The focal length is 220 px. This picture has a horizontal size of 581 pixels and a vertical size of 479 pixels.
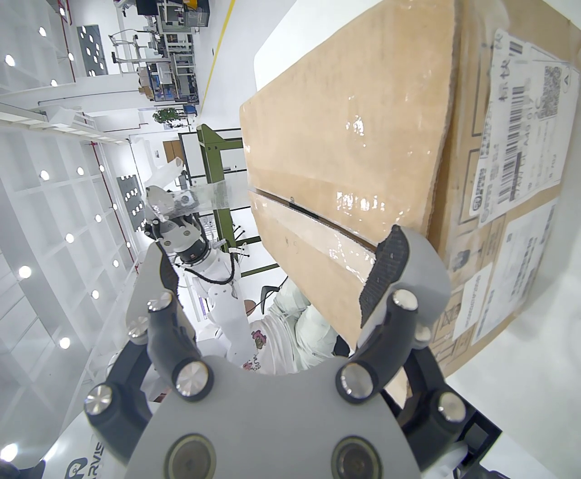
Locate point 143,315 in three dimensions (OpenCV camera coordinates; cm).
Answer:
(-5.2, 3.2, 8.1)

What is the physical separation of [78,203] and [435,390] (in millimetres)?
7459

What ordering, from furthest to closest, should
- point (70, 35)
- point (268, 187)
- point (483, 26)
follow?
point (70, 35)
point (268, 187)
point (483, 26)

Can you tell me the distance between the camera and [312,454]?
44mm

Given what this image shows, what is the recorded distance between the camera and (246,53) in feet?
7.368

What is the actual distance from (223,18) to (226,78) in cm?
70.5

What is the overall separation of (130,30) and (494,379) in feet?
23.443

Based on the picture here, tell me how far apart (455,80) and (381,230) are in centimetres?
7.1

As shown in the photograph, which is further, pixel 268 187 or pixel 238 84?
pixel 238 84

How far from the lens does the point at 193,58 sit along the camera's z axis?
4.815 m

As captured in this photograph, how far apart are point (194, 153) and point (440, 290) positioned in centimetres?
182.8

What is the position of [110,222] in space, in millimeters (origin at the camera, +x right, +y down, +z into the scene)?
(-5101, -259, 6310)

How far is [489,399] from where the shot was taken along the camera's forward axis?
0.232 metres

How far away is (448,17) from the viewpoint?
0.062 meters

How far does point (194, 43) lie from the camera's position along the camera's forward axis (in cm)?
450.4

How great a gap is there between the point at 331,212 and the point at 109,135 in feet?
26.602

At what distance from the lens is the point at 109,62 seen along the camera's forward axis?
4.967 m

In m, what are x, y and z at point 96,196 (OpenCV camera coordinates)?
(-5.295, -1.007, 6.016)

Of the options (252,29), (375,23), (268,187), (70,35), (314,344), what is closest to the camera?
(375,23)

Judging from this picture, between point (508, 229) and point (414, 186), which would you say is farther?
point (508, 229)

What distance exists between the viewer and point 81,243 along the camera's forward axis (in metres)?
5.111

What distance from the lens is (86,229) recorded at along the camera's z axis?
5369 mm

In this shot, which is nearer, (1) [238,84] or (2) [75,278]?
(1) [238,84]
